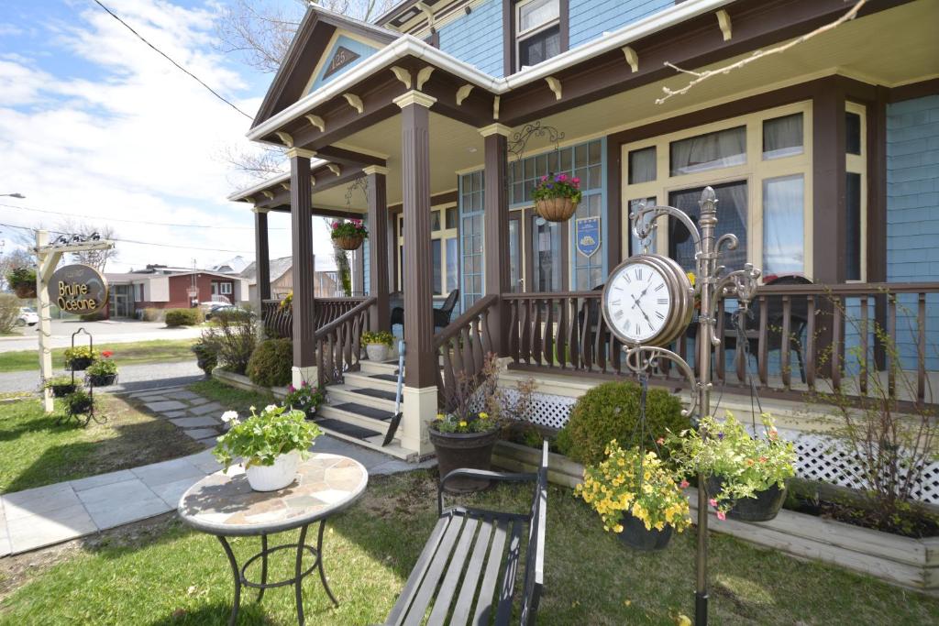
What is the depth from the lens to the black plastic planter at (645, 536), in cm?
216.0
